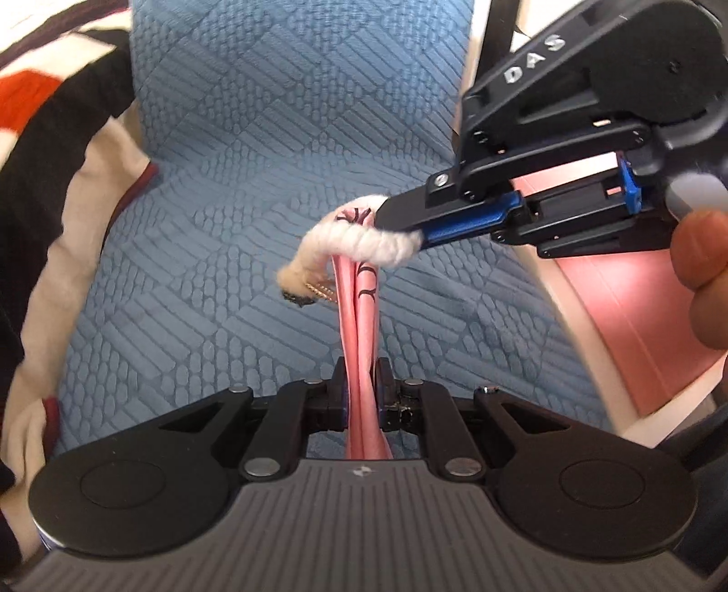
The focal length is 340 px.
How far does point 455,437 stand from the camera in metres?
0.07

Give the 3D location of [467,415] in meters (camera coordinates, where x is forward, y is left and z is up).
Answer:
(0.088, -0.029, -0.037)

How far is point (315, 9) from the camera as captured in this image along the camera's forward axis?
256mm

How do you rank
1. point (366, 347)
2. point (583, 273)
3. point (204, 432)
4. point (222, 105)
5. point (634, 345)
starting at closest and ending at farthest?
1. point (204, 432)
2. point (366, 347)
3. point (634, 345)
4. point (583, 273)
5. point (222, 105)

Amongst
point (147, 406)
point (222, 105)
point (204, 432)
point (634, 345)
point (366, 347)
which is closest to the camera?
point (204, 432)

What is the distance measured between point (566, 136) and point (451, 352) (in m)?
0.17

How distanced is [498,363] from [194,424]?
197mm

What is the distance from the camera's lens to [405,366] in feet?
0.68

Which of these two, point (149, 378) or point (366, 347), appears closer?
point (366, 347)

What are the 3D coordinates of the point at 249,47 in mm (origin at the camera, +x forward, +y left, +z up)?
(271, 119, 243)

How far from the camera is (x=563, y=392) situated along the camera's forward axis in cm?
20.4

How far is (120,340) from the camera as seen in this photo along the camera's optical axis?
0.19m

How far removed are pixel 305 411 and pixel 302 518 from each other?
43mm

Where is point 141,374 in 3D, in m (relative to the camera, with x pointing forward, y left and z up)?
(0.176, 0.142, -0.058)

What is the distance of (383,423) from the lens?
3.75 inches

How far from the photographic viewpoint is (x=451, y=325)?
23.3 cm

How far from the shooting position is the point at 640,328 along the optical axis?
203mm

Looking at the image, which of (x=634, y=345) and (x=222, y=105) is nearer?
(x=634, y=345)

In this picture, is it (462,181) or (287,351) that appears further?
(287,351)

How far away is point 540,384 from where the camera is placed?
208 millimetres

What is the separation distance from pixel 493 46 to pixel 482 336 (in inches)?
13.18

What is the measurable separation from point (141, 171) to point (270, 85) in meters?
0.16

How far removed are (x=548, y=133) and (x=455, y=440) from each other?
0.08 m
